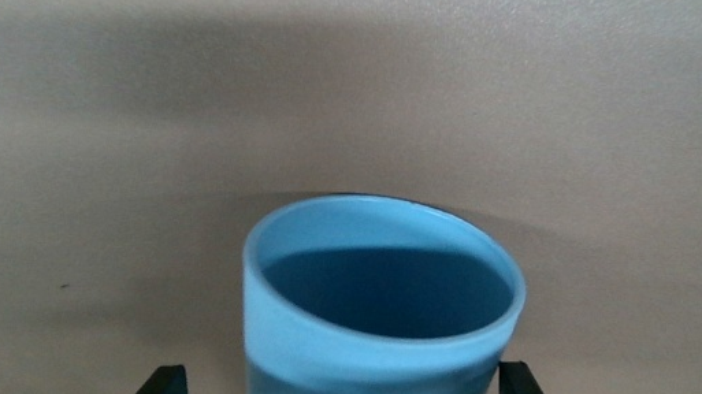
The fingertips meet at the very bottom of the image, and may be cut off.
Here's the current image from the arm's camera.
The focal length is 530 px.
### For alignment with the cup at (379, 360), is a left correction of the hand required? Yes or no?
No.

